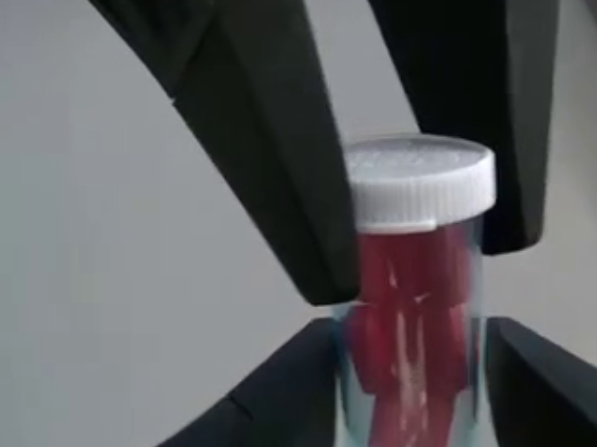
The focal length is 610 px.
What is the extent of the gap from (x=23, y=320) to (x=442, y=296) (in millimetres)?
351

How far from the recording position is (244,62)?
2.76 inches

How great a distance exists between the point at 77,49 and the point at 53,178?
0.321 feet

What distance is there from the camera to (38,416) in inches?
14.20

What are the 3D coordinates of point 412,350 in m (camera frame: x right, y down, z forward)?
(0.017, 0.019, 0.088)

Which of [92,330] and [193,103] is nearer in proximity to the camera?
[193,103]

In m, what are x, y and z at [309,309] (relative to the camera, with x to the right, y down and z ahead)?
(0.008, 0.052, 0.369)

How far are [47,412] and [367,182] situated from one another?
1.114 feet

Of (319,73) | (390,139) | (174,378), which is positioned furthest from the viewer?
(174,378)

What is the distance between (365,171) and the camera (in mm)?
82

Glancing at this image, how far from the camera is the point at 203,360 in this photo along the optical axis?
0.364 m

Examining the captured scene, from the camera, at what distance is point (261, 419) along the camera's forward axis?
0.070m

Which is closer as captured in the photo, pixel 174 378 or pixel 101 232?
pixel 174 378

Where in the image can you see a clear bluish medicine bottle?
[412, 335]

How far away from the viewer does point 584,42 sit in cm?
41.9

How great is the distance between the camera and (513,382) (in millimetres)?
85

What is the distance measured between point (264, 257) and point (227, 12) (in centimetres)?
31.7

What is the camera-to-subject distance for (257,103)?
0.071m
